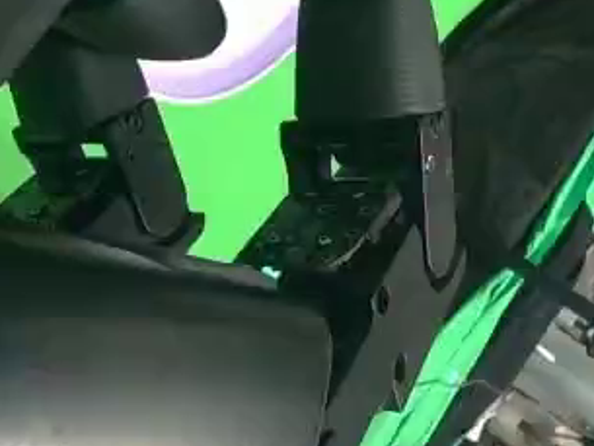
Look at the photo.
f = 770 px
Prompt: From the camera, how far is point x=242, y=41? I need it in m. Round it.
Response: It's about 0.41 m away.

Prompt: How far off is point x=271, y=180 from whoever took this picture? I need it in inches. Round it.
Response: 21 in from the camera.

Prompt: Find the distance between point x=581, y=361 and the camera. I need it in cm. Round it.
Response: Its depth is about 113 cm.

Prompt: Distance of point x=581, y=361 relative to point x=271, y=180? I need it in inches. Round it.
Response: 30 in

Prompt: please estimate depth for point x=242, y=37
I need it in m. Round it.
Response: 0.41 m or so.

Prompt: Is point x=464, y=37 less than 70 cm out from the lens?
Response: no

